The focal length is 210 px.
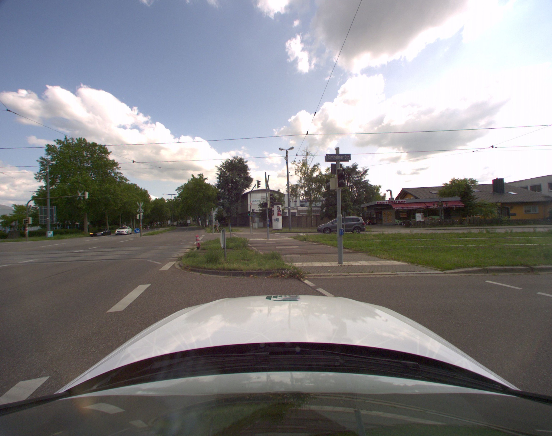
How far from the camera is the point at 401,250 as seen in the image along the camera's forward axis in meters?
8.58

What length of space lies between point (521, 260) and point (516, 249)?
3334mm

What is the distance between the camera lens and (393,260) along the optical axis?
22.6 ft

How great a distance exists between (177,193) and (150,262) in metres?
69.6

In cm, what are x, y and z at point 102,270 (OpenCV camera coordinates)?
(-570, 171, 664)

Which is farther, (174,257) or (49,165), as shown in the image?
(49,165)

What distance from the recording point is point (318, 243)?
12388 millimetres

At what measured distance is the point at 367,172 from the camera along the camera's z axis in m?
61.3

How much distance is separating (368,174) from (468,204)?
109ft

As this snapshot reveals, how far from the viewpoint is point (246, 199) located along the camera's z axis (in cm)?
5396

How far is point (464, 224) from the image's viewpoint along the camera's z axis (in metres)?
27.9

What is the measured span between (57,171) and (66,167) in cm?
164

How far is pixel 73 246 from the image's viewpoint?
52.0ft

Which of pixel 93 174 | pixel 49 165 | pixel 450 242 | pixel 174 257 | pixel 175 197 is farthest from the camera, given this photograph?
pixel 175 197

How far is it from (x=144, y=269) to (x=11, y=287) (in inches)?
110

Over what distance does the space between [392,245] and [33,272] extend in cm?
1429

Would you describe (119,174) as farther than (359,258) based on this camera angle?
Yes

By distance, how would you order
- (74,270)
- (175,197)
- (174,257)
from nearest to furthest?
(74,270)
(174,257)
(175,197)

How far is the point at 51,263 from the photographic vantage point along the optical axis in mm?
8781

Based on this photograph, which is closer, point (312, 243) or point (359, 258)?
point (359, 258)

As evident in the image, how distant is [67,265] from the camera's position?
8.05 meters

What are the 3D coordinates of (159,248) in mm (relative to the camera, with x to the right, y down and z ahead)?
(-7423, 1937, 12722)

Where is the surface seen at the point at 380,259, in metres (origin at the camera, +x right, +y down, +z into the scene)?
(3.42, 1.43, 6.98)
